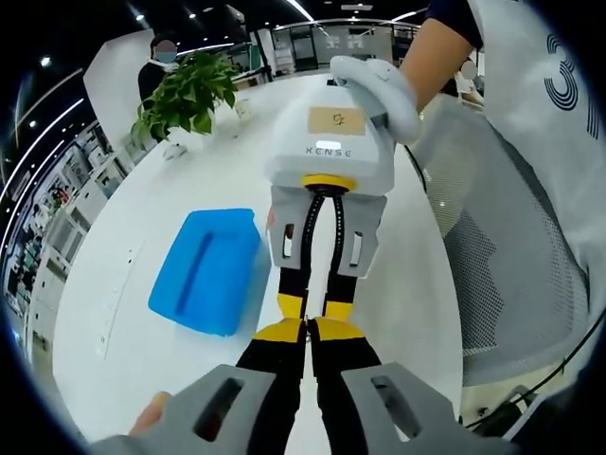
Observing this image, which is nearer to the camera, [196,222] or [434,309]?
[434,309]

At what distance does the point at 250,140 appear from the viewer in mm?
533

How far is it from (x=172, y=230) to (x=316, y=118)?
38.7 centimetres

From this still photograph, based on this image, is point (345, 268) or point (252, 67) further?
point (252, 67)

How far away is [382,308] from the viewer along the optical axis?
0.658 ft

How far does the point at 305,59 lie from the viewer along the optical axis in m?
4.425

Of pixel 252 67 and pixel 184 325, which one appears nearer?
pixel 184 325

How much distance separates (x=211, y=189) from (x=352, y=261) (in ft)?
1.236

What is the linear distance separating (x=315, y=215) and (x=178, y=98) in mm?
532

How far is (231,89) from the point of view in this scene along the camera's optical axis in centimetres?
48.0

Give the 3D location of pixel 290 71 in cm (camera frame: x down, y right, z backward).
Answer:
(-485.5, -49.0, -477.9)

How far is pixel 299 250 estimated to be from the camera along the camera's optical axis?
0.147 metres

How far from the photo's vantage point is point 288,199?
0.474 ft

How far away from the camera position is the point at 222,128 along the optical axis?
68.7 cm

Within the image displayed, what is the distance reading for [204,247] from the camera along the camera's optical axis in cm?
29.4

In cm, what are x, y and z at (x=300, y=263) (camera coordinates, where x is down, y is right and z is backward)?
(2.7, -0.4, -14.8)

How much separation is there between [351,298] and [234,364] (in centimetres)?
16.2

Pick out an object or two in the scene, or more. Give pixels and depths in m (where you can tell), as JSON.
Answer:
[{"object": "potted plant", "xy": [185, 95], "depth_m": 0.363}, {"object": "grey mesh chair", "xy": [511, 246]}]
